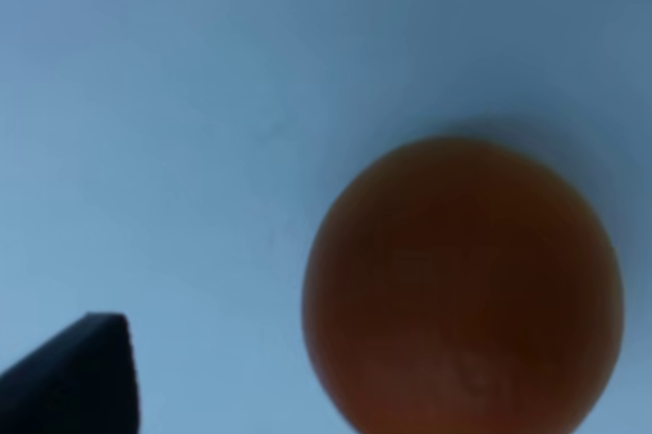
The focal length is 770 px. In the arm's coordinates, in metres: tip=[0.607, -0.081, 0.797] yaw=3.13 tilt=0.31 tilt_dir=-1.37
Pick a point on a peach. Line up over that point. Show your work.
Peach: at (465, 291)
Spot straight below the gripper: (437, 315)
Gap right in the picture: about 0.005 m
Gap up in the picture: about 0.004 m
Picture right, in the arm's axes = (cos(yaw), sin(yaw)) = (cos(3.13), sin(3.13)) = (-1.000, 0.012)
Picture up, in the arm's axes = (-sin(yaw), cos(yaw)) = (-0.012, -1.000)
Move = gap right * picture right + gap up * picture up = 0.005 * (-1.000, 0.012) + 0.004 * (-0.012, -1.000) = (-0.005, -0.004) m
New position = tip + move = (0.607, -0.081) + (-0.005, -0.004) = (0.602, -0.085) m
Length of the move = sqrt((-0.005)^2 + (-0.004)^2) = 0.006 m
Lined up to begin with (within 0.02 m)? 0.006 < 0.02, so yes
